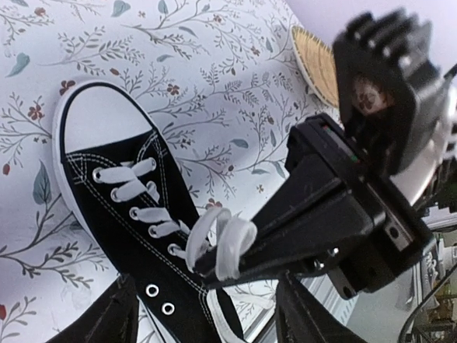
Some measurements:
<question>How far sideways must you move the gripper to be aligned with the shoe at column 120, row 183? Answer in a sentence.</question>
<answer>The sideways correction needed to align the end effector with the shoe at column 120, row 183 is 5.5 cm to the left.</answer>
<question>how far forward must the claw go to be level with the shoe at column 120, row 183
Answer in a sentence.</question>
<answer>The shoe at column 120, row 183 lies ahead of the gripper tips, along the gripper axis, by 7.6 cm.</answer>
